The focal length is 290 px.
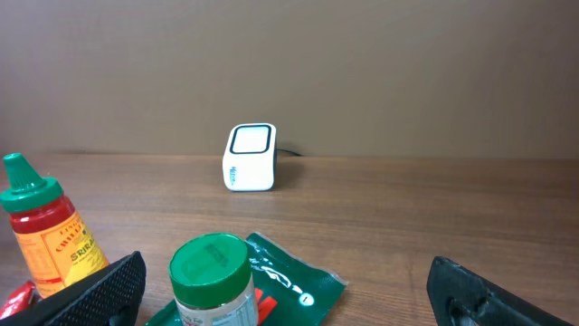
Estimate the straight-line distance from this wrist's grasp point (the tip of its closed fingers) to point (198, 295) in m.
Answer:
0.15

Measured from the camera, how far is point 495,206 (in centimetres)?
43.3

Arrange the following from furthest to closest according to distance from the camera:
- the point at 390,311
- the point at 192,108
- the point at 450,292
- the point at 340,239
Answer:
the point at 192,108 > the point at 340,239 > the point at 390,311 > the point at 450,292

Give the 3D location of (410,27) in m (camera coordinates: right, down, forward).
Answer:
(0.213, -0.232, 0.503)

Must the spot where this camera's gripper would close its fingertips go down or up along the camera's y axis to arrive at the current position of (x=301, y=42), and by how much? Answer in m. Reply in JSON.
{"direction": "up", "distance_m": 0.258}

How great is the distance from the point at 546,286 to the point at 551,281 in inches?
0.45

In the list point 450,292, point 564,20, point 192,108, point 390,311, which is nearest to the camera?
point 450,292

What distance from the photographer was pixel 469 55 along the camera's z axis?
0.51m

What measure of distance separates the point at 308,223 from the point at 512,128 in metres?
0.44

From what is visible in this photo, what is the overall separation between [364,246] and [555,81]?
0.46 m

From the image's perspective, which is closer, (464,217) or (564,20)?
(464,217)

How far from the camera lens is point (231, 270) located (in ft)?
0.74

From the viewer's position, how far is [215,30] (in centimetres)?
56.6

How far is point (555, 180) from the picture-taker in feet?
1.59

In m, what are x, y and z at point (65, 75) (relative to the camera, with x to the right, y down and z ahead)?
(-0.513, -0.200, 0.674)

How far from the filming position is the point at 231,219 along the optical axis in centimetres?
45.0

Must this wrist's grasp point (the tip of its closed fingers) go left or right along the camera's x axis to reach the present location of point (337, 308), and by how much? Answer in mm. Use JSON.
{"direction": "right", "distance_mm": 52}

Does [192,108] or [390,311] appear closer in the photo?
[390,311]

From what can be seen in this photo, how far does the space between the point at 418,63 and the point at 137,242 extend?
547 millimetres

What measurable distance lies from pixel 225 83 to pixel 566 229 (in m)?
0.60

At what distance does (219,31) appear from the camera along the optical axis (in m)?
0.57

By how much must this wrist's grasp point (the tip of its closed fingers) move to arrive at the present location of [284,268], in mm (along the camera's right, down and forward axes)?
(-2, 85, 235)

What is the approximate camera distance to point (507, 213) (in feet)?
1.36

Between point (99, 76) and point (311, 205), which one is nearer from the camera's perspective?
point (311, 205)

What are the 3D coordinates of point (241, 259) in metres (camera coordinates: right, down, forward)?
(-0.037, 0.079, 0.238)

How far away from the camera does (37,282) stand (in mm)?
260
